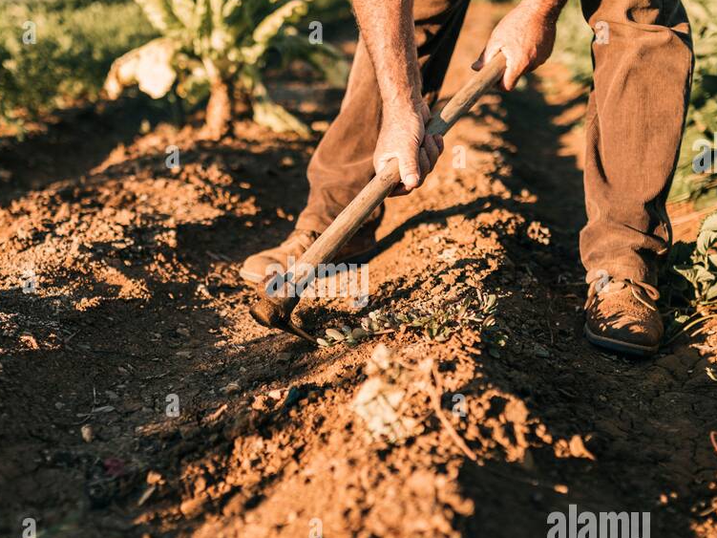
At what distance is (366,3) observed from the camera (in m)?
2.65

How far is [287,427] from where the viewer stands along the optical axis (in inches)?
81.2

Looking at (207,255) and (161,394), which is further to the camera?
(207,255)

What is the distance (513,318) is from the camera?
265cm

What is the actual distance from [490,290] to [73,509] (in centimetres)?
155

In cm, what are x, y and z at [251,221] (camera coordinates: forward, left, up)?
(394, 52, 23)

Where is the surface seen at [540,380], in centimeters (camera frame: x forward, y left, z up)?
(236, -53, -32)

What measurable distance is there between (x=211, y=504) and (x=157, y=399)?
62 centimetres

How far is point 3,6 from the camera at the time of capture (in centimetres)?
703

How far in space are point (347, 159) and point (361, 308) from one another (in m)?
0.63

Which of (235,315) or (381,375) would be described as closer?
(381,375)

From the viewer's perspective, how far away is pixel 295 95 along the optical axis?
6.48 m

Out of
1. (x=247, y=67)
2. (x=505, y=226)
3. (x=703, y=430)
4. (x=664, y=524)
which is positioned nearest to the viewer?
(x=664, y=524)

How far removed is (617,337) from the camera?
2.62 meters

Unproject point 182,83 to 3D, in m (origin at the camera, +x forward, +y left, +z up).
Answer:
(4.98, 1.07, 1.12)

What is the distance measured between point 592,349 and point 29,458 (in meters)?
1.79

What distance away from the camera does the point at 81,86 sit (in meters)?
5.83

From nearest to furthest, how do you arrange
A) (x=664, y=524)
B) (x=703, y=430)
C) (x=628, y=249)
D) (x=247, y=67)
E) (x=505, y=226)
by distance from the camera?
1. (x=664, y=524)
2. (x=703, y=430)
3. (x=628, y=249)
4. (x=505, y=226)
5. (x=247, y=67)

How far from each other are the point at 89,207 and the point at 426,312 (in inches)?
77.2

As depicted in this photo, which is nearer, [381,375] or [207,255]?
[381,375]

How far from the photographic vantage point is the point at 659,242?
2.84 meters

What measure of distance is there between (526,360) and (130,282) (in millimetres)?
1511

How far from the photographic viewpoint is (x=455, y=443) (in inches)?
73.1
